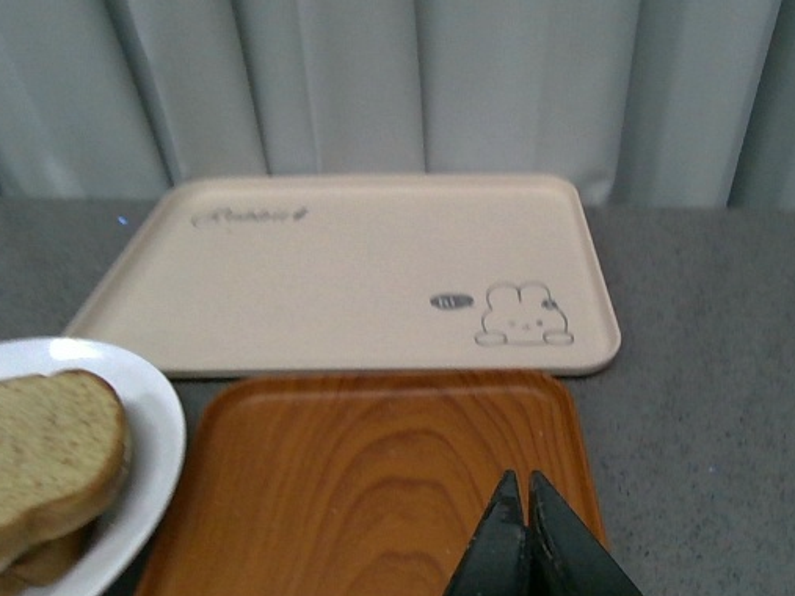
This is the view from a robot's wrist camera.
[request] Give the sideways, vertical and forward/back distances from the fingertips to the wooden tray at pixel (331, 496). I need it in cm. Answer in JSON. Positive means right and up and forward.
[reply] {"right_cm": -7.5, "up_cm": -16.8, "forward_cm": 17.3}
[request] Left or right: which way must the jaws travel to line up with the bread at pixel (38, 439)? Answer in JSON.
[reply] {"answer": "left"}
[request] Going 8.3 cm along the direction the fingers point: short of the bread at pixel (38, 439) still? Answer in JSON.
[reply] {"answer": true}
